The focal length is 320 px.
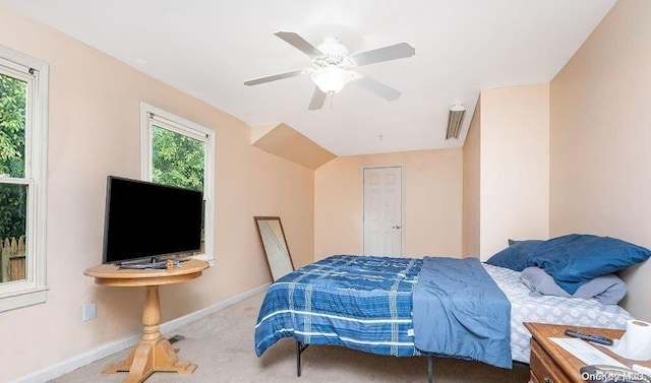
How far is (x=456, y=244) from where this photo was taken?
18.7ft

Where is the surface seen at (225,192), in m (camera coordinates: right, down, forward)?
(-1.25, 0.01, 4.00)

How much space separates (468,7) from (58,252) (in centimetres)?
322

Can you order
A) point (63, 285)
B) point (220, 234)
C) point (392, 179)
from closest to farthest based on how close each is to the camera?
point (63, 285) < point (220, 234) < point (392, 179)

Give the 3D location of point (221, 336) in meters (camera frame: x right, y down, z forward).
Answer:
(-0.98, 1.36, 3.00)

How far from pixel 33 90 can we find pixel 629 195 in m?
3.82

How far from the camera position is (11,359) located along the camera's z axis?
2000mm

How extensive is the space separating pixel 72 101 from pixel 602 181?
379cm

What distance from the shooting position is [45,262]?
2.20 meters

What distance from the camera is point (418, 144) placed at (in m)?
5.68

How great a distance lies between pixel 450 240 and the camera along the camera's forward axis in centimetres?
574

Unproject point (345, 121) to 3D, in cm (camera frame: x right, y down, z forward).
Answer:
(28, -98, 446)

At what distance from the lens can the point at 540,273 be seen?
2012 mm

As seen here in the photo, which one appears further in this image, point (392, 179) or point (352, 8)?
point (392, 179)

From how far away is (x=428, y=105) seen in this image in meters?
3.79

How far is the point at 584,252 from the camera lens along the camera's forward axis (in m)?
1.84

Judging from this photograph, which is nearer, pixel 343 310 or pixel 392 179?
pixel 343 310

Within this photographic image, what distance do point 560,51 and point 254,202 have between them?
3.78 meters

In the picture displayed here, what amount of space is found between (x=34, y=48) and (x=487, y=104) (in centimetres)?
381

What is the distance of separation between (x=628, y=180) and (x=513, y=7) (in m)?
1.23

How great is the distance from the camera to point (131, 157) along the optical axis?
2.86m

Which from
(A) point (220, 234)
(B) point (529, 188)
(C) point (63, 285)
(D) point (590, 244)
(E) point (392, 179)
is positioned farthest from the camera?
(E) point (392, 179)

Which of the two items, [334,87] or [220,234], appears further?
[220,234]
